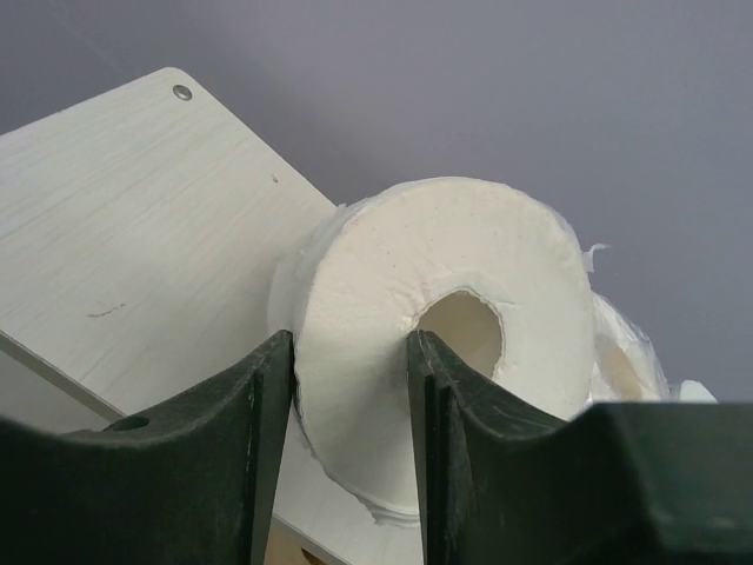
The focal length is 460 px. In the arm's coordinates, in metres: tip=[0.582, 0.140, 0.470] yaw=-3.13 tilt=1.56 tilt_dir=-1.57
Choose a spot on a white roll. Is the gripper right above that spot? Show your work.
White roll: pixel (466, 259)
Where the gripper would land: (352, 338)
Offset right in the picture ~ 0.018 m
Offset up in the picture ~ 0.016 m
Picture right, in the arm's axes = (cos(yaw), sin(yaw)) = (cos(-3.13), sin(-3.13)) = (-1.000, -0.012)
Picture up, in the arm's axes = (-sin(yaw), cos(yaw)) = (0.012, -1.000)
Move = offset right * picture right + offset up * picture up = 0.018 * (-1.000, -0.012) + 0.016 * (0.012, -1.000) = (-0.018, -0.016) m
Target = tip + move = (0.582, 0.140) + (-0.018, -0.016) = (0.564, 0.124) m
Length of the move = sqrt((-0.018)**2 + (-0.016)**2) = 0.024 m
Lined up (within 0.02 m)? 0.024 >= 0.02, so no
